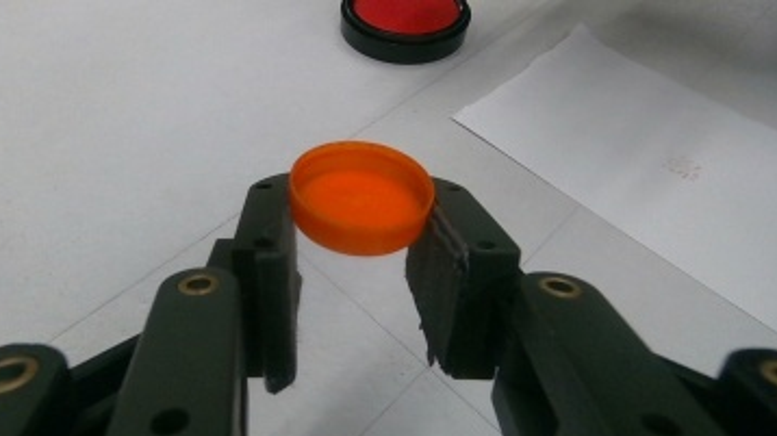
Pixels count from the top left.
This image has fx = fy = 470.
Question: is the shallow round orange plastic cap at [361, 189] less than 0.8 inches across
Answer: No.

Question: Left or right: which way does the paper at [658, 157] travel to reach the shallow round orange plastic cap at [361, 189] in this shot?
Answer: left

Question: With the camera as the reference point, is the shallow round orange plastic cap at [361, 189] farther or closer than the paper at [658, 157]?
Answer: closer

